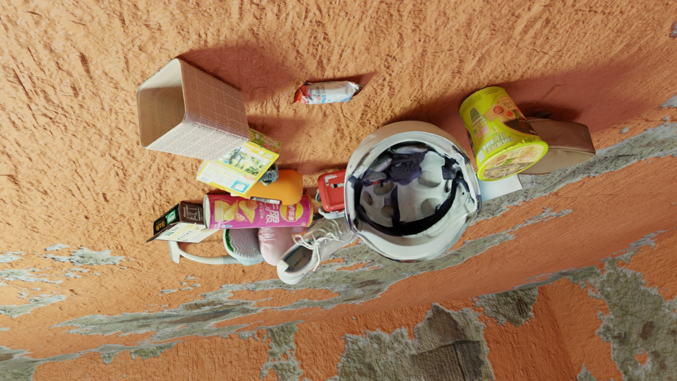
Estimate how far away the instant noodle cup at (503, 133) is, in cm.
77.2
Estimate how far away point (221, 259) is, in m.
1.154
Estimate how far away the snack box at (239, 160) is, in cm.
77.4
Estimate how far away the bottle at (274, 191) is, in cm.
88.6
